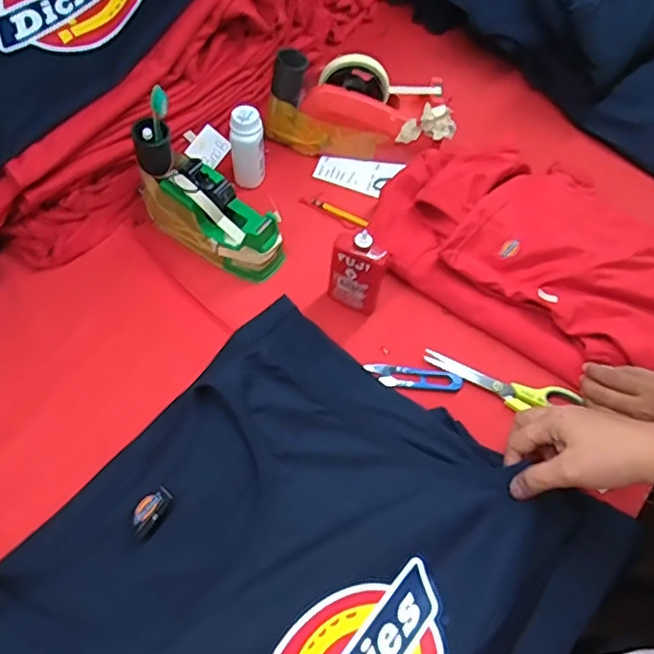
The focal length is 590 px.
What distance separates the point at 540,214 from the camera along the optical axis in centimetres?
69.3

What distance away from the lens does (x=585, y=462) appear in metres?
0.482

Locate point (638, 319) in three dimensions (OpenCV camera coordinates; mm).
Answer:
(348, -9, 661)

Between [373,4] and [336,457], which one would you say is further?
[373,4]

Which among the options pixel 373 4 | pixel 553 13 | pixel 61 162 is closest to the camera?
pixel 61 162

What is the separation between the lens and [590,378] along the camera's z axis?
0.606 m

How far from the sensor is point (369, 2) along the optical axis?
36.34 inches

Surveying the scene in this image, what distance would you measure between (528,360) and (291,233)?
1.036ft

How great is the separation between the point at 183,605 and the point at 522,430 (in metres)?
0.333

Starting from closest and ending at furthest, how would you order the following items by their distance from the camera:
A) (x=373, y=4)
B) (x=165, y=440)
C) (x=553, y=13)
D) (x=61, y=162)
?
(x=165, y=440)
(x=61, y=162)
(x=553, y=13)
(x=373, y=4)

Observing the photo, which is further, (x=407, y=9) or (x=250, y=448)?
(x=407, y=9)

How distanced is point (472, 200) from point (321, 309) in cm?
21.8

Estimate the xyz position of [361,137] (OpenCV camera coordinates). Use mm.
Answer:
(46, -247, 773)

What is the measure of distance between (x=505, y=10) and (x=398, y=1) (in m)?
0.235

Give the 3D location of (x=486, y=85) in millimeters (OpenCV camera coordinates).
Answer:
(226, -341, 837)

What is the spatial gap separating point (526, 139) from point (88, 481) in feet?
2.183

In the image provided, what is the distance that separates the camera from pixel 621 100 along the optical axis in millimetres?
824

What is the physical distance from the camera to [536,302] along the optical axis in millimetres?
656

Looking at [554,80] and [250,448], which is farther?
[554,80]

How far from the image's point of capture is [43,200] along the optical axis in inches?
24.48

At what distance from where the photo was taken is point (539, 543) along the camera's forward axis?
1.758 feet

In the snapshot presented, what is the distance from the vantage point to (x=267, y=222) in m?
0.651

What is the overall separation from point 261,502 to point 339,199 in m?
0.396
